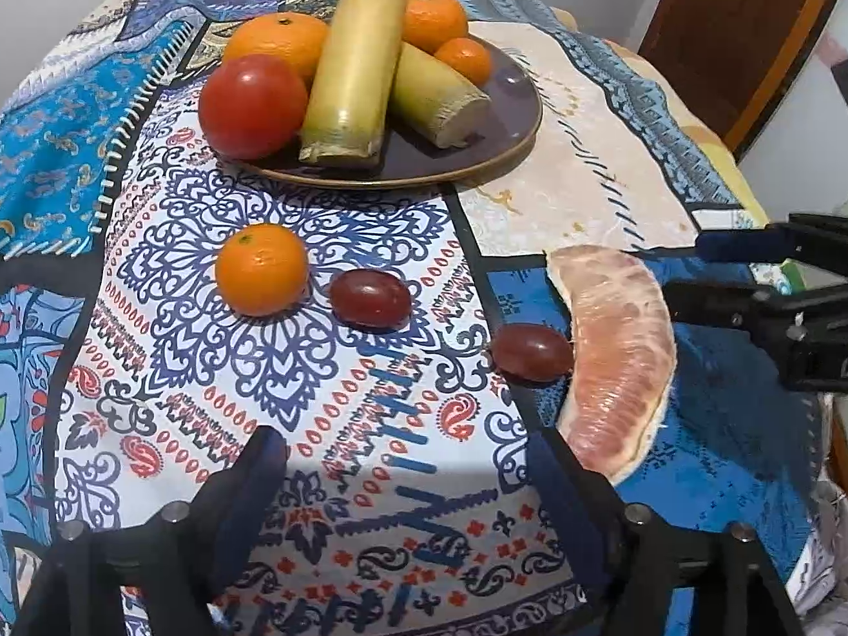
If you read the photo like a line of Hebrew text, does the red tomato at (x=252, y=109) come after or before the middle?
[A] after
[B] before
A
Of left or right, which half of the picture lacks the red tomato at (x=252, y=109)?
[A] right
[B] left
A
